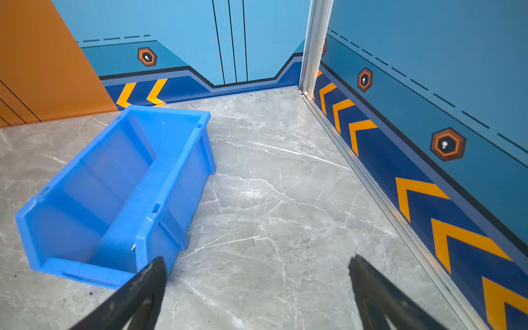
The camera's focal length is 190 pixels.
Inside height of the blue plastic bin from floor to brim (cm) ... 11.0 cm
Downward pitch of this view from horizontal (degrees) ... 49°
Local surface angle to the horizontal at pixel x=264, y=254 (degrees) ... 0°
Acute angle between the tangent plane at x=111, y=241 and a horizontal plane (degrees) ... 2°
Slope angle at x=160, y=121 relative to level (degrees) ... 86°
